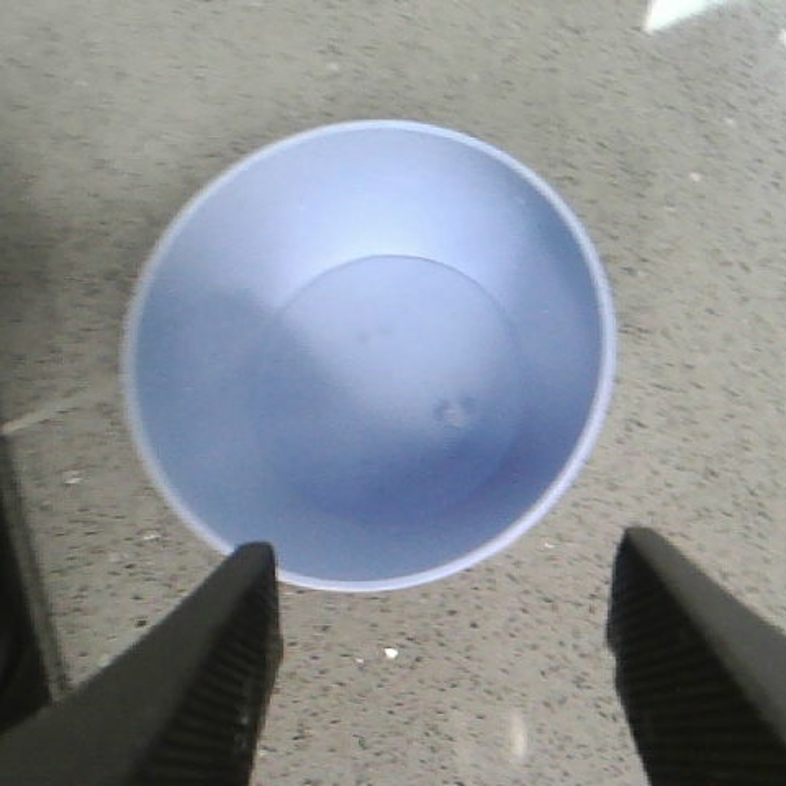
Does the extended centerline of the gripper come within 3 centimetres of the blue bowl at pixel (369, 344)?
No
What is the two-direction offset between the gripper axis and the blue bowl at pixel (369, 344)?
The sideways and vertical offset from the gripper's axis to the blue bowl at pixel (369, 344) is 0.030 metres left and 0.029 metres down.
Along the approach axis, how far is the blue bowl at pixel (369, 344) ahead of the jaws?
In the gripper's forward direction, the gap from the tips to the blue bowl at pixel (369, 344) measures 0.205 metres.
